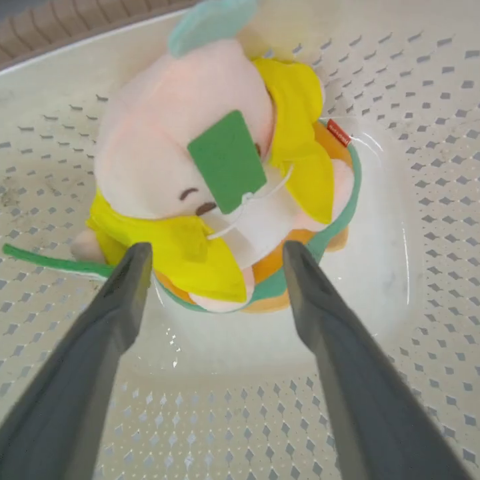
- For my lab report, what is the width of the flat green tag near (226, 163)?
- roughly 2.1 cm
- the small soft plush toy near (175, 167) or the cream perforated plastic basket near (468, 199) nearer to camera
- the small soft plush toy
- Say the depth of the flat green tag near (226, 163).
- roughly 11.1 cm
